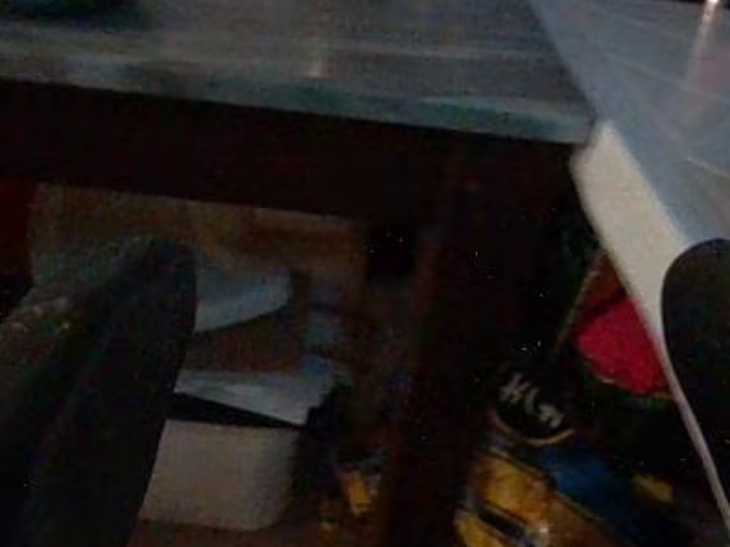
| the spot at pixel (x=428, y=54) depth from viewpoint | 0.470 m |
| sensor-to-spot at pixel (x=351, y=186) distance | 0.437 m |
| relative depth the spot at pixel (x=262, y=131) wrt the spot at pixel (x=28, y=450) | 0.351 m |
| the spot at pixel (x=502, y=113) depth estimate | 0.407 m |
| sensor-to-spot at pixel (x=118, y=496) distance | 0.078 m |
